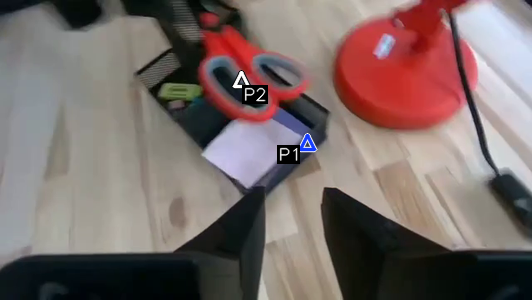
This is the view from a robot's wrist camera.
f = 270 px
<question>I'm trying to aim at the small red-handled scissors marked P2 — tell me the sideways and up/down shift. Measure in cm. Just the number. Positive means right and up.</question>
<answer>[-3.6, 3.1]</answer>
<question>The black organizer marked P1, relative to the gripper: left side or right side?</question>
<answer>right</answer>
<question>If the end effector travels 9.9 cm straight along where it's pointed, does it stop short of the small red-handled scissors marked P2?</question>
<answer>yes</answer>
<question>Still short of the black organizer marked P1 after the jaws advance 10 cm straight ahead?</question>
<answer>yes</answer>
